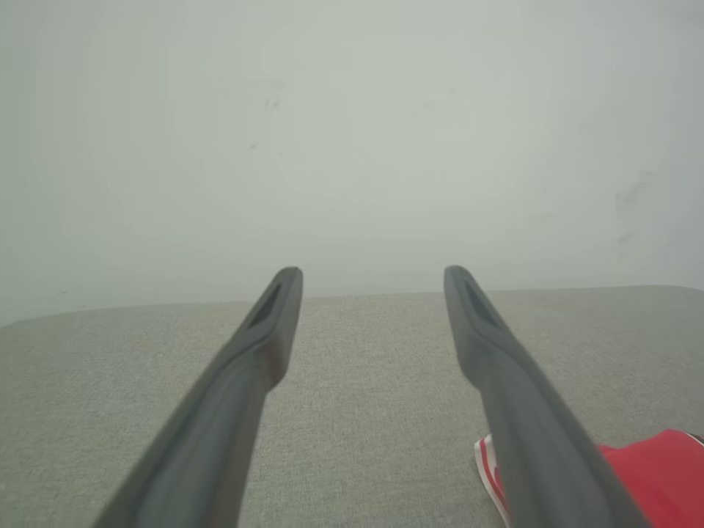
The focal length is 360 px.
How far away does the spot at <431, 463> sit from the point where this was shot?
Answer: 257 mm.
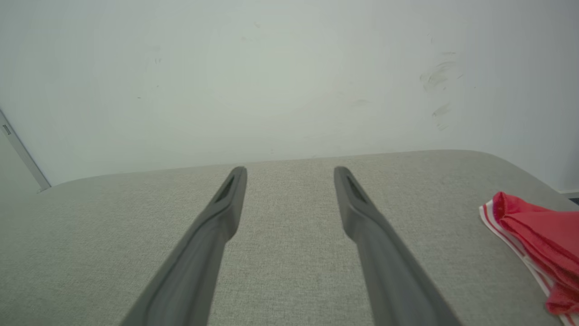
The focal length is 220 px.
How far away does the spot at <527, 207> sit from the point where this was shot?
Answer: 227 mm.
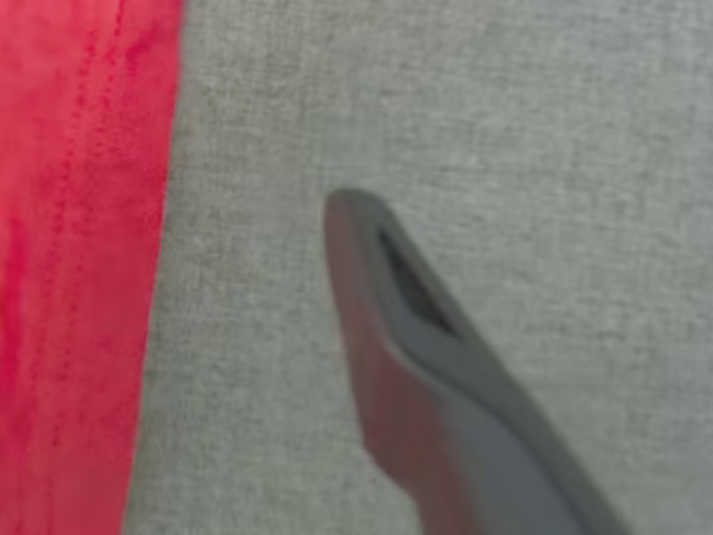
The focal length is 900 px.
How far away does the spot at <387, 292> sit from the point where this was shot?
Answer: 94 mm.
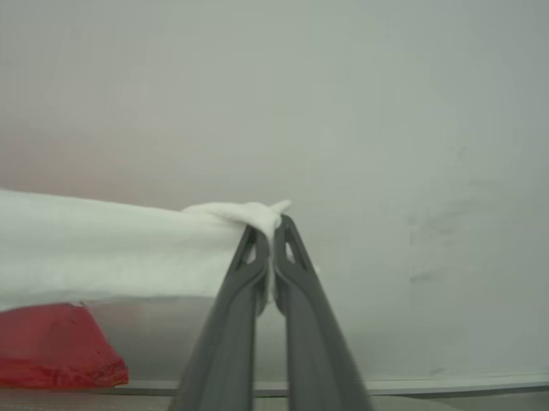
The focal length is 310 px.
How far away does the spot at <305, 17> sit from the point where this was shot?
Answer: 216 mm.
